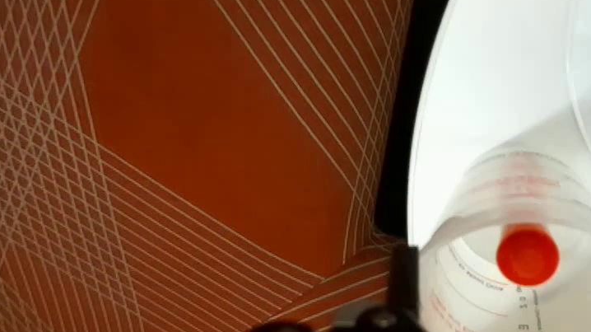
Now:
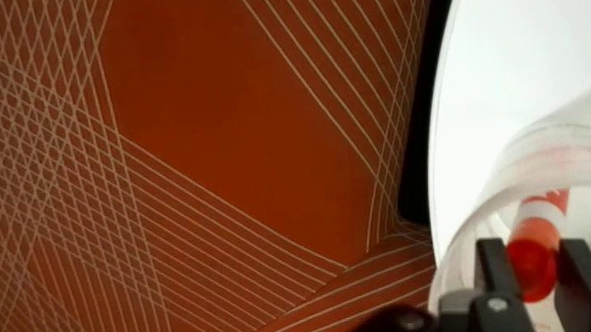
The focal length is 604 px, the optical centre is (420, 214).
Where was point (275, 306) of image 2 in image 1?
[250, 316]
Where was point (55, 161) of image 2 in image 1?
[31, 168]
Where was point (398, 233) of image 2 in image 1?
[374, 245]
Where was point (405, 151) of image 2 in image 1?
[382, 166]
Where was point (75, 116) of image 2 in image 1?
[53, 124]
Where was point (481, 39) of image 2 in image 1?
[459, 84]
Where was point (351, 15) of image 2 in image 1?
[332, 34]
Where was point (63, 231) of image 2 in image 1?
[38, 237]
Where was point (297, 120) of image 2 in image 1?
[277, 135]
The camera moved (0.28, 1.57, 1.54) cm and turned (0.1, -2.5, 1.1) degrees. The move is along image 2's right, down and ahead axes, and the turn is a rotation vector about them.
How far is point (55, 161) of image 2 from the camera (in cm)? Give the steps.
Same point in image 1: (31, 168)
Lens distortion: small
Without the rotation = (31, 168) rotated by (-0.1, 2.5, -1.1) degrees = (67, 177)
Disparity in y = 177 - 161 = 16 px
Pixels from centre = 177 - 214 = -37 px
Depth = (focal length * move down - pixels from centre * move ahead) / disparity = (604 * 1.57 - (-37) * 1.54) / 16 = (948.28 - (-56.98)) / 16 = 1005.26 / 16 = 62.8 cm
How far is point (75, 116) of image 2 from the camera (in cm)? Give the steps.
Same point in image 1: (53, 124)
Lens distortion: small
Without the rotation = (53, 124) rotated by (-0.1, 2.5, -1.1) degrees = (87, 134)
Disparity in y = 134 - 116 = 18 px
Pixels from centre = 134 - 214 = -80 px
Depth = (focal length * move down - pixels from centre * move ahead) / disparity = (604 * 1.57 - (-80) * 1.54) / 18 = (948.28 - (-123.2)) / 18 = 1071.48 / 18 = 59.5 cm
